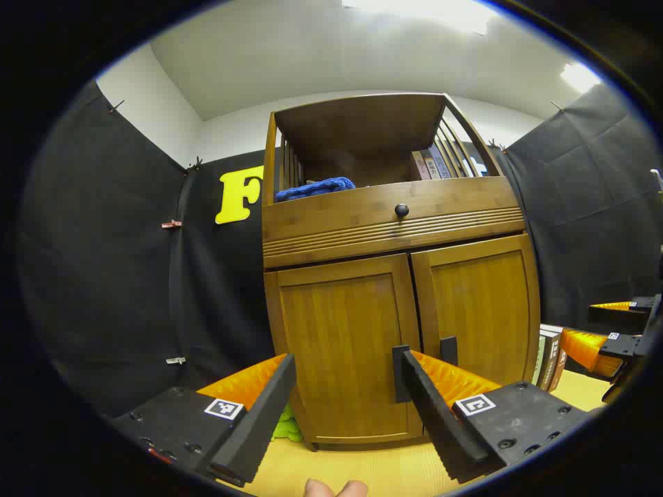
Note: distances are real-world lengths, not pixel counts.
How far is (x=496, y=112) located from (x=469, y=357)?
6.756 feet

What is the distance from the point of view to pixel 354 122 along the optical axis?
657 millimetres

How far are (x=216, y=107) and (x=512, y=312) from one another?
2.346m

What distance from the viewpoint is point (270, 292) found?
42.0cm

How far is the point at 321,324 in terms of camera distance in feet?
1.306

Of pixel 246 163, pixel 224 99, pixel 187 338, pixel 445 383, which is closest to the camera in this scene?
pixel 445 383

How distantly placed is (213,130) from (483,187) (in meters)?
1.793

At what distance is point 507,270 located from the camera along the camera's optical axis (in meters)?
0.354

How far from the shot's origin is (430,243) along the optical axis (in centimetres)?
39.1

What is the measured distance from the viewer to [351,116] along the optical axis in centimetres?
62.3

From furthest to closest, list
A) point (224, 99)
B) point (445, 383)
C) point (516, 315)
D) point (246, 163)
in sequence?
point (224, 99), point (246, 163), point (516, 315), point (445, 383)

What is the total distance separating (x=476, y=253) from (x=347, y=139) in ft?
2.174

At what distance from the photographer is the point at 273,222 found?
0.465 meters

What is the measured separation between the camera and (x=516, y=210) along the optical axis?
0.361 metres

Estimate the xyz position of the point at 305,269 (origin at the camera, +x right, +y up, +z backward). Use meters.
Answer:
(-0.050, -0.046, -0.420)

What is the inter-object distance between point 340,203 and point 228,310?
74.8cm

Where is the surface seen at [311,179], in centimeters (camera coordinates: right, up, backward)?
(-8.8, 33.8, -91.5)

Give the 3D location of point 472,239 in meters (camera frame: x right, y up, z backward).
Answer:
(0.287, 0.021, -0.384)

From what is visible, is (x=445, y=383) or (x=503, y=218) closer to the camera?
(x=445, y=383)

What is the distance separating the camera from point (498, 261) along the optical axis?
36.0cm

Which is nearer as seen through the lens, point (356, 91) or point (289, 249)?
point (289, 249)

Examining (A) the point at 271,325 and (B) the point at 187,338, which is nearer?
(A) the point at 271,325

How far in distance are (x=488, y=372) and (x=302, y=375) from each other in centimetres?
39.9
